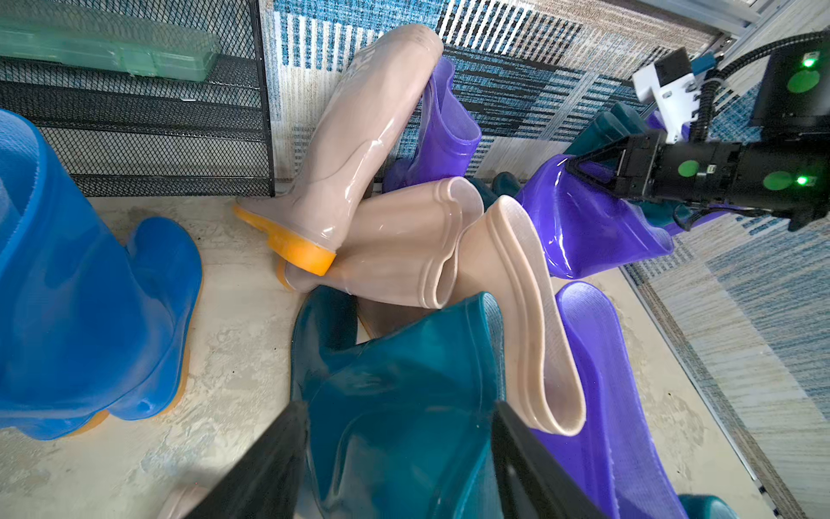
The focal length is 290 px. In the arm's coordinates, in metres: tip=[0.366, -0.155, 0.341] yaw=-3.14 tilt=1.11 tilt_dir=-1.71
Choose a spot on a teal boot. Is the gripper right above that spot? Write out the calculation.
Teal boot: pixel (403, 373)
Going straight down, the gripper lands at: (339, 450)
Error right in the picture ≈ 0.044 m
Error up in the picture ≈ 0.051 m
Picture right, in the arm's axes = (cos(yaw), sin(yaw)) = (cos(-3.14), sin(-3.14)) = (-1.000, -0.002)
Picture up, in the arm's axes = (-sin(yaw), cos(yaw)) = (0.002, -1.000)
Move = error right × picture right + error up × picture up = 0.044 × (-1.000, -0.002) + 0.051 × (0.002, -1.000) = (-0.044, -0.051) m
New position = tip + move = (0.366, -0.155) + (-0.044, -0.051) = (0.322, -0.206) m
Length of the move = √((-0.044)² + (-0.051)²) = 0.067 m
Lined up (within 0.02 m)? 0.067 ≥ 0.02, so no
